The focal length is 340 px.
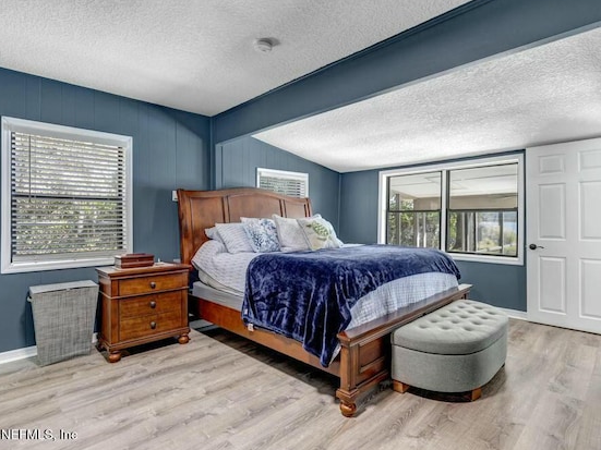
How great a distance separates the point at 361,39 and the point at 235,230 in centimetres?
227

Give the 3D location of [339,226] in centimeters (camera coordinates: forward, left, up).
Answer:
(623, -73, -2)

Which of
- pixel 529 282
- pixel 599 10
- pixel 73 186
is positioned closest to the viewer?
pixel 599 10

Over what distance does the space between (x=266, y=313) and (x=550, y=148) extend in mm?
3809

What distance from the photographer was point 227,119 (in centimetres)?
413

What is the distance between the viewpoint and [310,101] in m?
3.10

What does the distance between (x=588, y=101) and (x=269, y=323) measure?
337 centimetres

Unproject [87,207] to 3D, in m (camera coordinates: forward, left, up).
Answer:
(3.45, 2.15, 0.18)

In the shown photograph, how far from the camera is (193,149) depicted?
4.22 meters

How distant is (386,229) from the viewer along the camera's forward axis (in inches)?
229

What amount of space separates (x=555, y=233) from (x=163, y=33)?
14.8 ft

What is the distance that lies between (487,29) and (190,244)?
10.9ft

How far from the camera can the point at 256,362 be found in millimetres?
2960

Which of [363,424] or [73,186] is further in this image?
[73,186]

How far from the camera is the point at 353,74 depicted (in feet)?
8.95

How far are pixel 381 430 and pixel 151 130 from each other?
12.0 ft

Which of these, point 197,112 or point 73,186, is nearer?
point 73,186

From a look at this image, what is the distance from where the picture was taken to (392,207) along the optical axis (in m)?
5.78

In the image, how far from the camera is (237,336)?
12.0 feet

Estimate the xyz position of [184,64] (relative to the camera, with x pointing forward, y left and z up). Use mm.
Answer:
(2885, 982, 1365)

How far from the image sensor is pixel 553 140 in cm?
385

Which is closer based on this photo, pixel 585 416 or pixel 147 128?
pixel 585 416

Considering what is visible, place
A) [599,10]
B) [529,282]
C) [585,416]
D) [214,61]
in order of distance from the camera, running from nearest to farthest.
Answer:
[599,10], [585,416], [214,61], [529,282]
